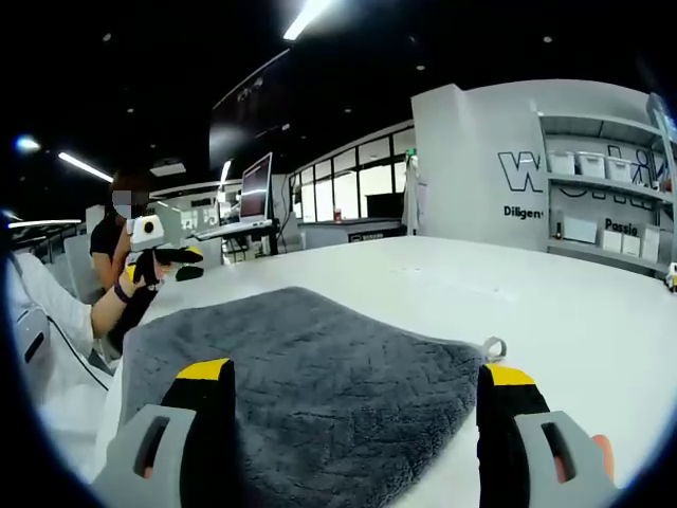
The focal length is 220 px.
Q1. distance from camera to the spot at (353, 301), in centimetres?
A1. About 37.0 centimetres.

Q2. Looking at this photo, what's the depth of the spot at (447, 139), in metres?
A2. About 2.253 metres.

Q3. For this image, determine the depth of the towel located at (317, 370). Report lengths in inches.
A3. About 7.0 inches.

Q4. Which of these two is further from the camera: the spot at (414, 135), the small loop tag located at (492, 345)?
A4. The spot at (414, 135).

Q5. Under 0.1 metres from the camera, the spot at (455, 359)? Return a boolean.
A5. False

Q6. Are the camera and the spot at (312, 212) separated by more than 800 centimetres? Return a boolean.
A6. False

